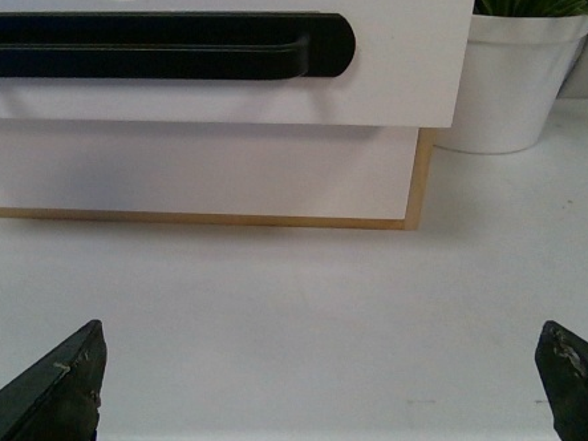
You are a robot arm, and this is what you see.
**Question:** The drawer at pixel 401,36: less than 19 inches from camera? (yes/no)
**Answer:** yes

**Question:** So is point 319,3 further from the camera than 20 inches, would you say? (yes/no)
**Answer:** no

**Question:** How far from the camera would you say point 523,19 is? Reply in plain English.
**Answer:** Around 17.2 inches.

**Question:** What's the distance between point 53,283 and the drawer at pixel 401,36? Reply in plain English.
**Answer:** Around 10.3 inches.

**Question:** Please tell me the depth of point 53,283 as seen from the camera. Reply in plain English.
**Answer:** The depth is 13.4 inches.

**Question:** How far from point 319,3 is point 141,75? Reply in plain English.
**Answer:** approx 3.5 inches

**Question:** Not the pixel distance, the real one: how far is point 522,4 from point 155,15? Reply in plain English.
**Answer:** Best guess: 13.9 inches.

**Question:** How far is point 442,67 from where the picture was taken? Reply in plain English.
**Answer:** Around 10.1 inches.

